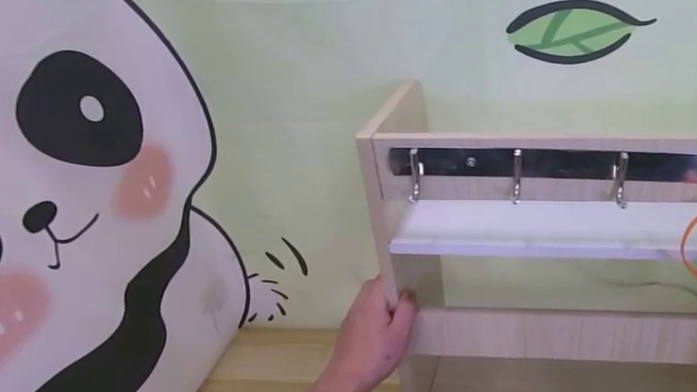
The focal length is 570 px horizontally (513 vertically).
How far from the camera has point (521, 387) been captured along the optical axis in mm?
633

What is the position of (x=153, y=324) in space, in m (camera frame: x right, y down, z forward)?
(-0.201, 0.154, 0.670)

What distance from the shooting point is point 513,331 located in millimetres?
512

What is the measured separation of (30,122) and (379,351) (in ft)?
1.125

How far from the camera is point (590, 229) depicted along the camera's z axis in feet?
1.458

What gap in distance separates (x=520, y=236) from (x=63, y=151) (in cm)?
39.0

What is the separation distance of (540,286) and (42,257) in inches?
21.18

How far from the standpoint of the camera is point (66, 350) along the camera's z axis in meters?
0.542

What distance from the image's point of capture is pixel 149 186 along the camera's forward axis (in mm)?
658

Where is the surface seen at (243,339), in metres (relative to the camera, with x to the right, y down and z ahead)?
(-0.143, 0.228, 0.860)

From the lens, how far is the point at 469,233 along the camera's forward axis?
47.7 centimetres

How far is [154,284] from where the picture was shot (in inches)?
27.14

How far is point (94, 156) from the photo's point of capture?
1.919 ft

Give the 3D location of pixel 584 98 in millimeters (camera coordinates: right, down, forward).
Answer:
(242, -114, 558)

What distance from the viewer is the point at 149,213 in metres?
0.661

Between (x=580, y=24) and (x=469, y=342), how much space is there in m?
0.360
